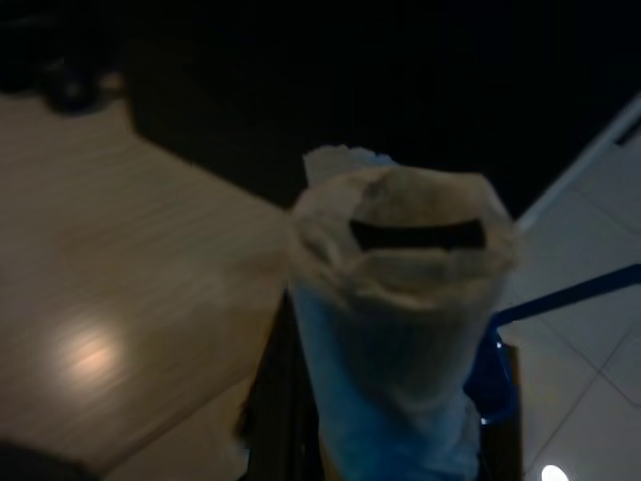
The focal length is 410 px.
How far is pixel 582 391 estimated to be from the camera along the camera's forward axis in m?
0.815

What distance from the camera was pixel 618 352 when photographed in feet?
2.857

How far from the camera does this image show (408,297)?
10.7cm

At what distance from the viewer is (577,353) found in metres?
0.859

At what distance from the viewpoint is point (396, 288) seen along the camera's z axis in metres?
0.103

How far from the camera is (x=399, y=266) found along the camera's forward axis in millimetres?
108
